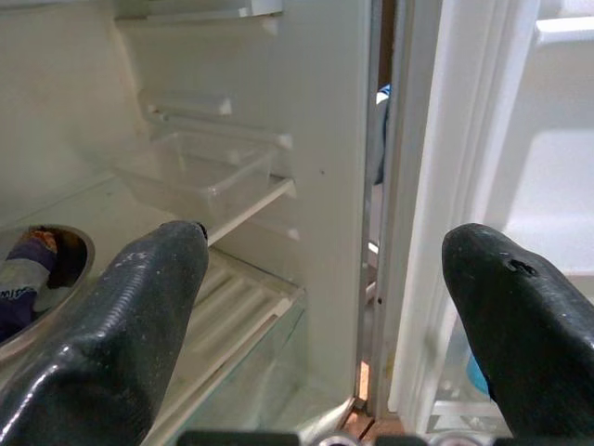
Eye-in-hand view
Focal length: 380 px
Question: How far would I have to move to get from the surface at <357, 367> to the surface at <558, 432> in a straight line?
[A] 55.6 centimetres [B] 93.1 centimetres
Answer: A

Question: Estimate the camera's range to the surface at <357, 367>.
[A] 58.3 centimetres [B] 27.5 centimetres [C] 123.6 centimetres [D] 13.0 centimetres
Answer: A

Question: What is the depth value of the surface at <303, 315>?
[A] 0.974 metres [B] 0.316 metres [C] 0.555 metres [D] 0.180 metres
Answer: C

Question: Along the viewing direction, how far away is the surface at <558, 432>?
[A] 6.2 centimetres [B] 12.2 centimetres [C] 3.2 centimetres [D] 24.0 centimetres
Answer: A

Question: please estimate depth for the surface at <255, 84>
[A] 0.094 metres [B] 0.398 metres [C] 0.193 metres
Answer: B

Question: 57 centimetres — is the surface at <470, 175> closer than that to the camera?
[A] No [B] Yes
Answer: B

